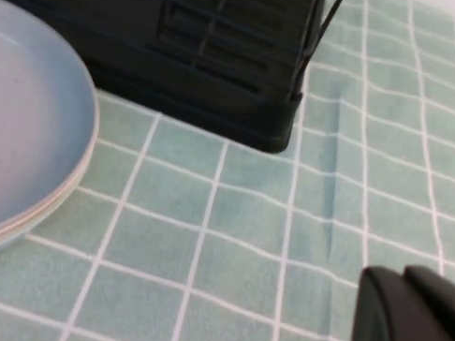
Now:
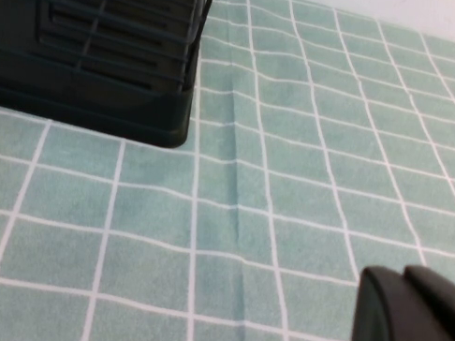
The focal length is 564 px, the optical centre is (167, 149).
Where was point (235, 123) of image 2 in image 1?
[338, 133]
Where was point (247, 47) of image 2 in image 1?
[359, 53]
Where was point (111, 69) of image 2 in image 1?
[222, 68]
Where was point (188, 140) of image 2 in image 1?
[289, 147]
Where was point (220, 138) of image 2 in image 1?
[321, 148]
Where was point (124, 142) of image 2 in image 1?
[227, 143]
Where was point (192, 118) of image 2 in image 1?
[295, 125]
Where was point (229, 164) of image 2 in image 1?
[328, 176]
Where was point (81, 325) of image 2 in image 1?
[175, 316]
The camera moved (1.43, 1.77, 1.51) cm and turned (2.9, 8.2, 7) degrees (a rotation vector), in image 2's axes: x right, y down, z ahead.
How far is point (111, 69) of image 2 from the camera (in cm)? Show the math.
In image 1: (222, 68)
Lens distortion: small
Corrected for the turn = (222, 68) rotated by (-2.9, -8.2, -7) degrees = (133, 96)
Shift in y = 96 − 69 = 27 px
Pixels from centre = 96 − 149 = -53 px
Depth = (focal length × move down − pixels from centre × move ahead) ÷ shift = (564 × 1.77 − (-53) × 1.51) ÷ 27 = (998.28 − (-80.03)) ÷ 27 = 1078.31 ÷ 27 = 39.9 cm
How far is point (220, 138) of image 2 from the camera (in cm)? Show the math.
In image 1: (321, 148)
Lens distortion: small
Corrected for the turn = (321, 148) rotated by (-2.9, -8.2, -7) degrees = (238, 163)
Shift in y = 163 − 138 = 25 px
Pixels from centre = 163 − 149 = 14 px
Depth = (focal length × move down − pixels from centre × move ahead) ÷ shift = (564 × 1.77 − 14 × 1.51) ÷ 25 = (998.28 − 21.14) ÷ 25 = 977.14 ÷ 25 = 39.1 cm
